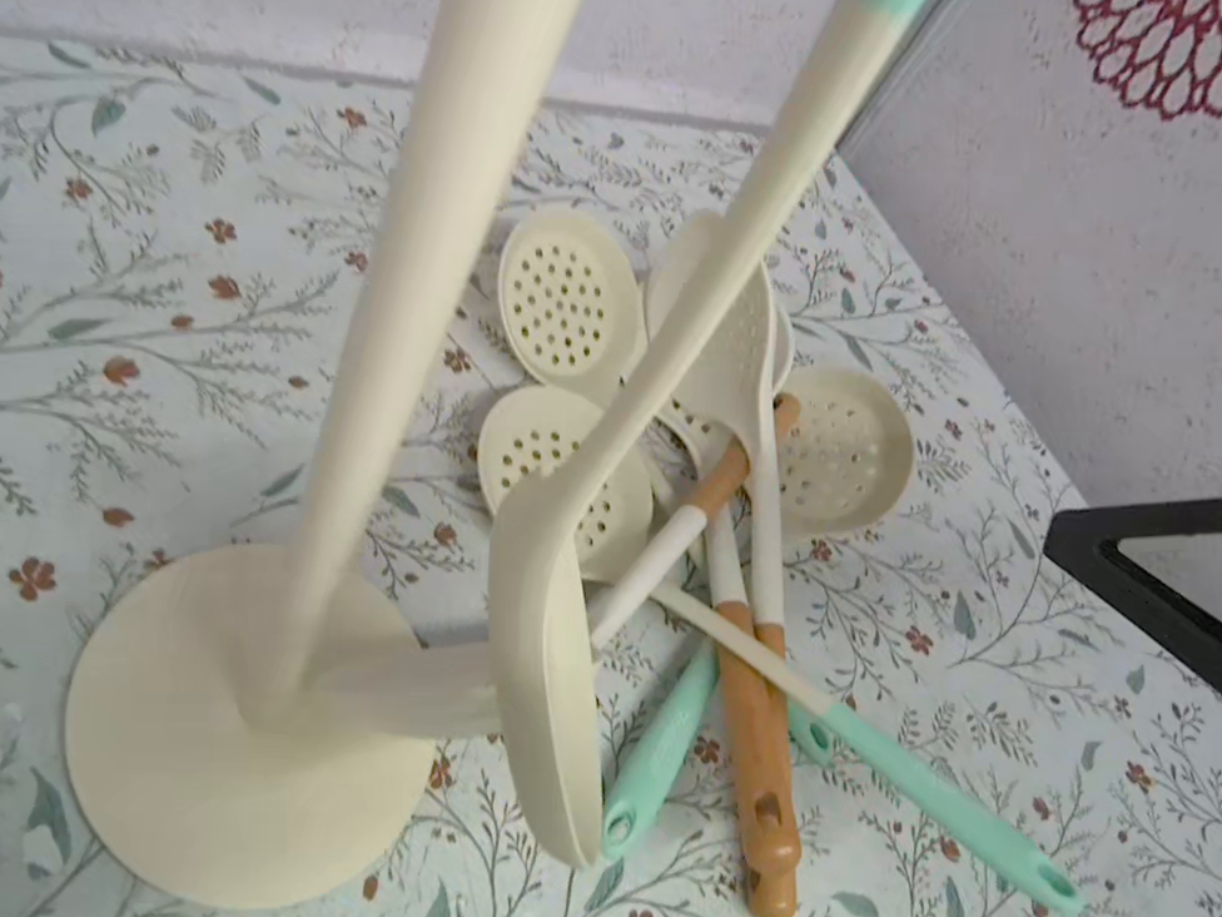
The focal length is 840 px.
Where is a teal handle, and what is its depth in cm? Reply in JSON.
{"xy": [655, 759], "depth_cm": 36.7}
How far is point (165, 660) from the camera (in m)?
0.328
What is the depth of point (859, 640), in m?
0.479
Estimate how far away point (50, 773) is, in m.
0.298
